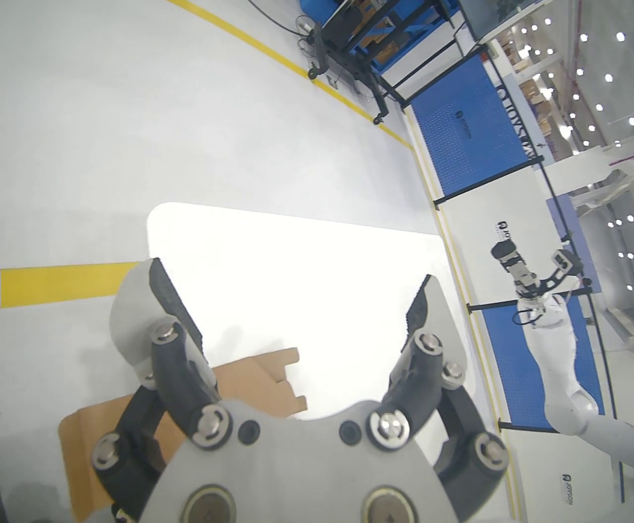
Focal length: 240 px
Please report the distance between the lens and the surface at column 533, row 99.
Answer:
9.4 ft.
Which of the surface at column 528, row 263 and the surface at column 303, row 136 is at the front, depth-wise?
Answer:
The surface at column 303, row 136.
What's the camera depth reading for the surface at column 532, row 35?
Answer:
9.2 ft.
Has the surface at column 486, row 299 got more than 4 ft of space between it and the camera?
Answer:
Yes.
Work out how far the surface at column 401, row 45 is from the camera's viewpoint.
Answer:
7.8 ft.
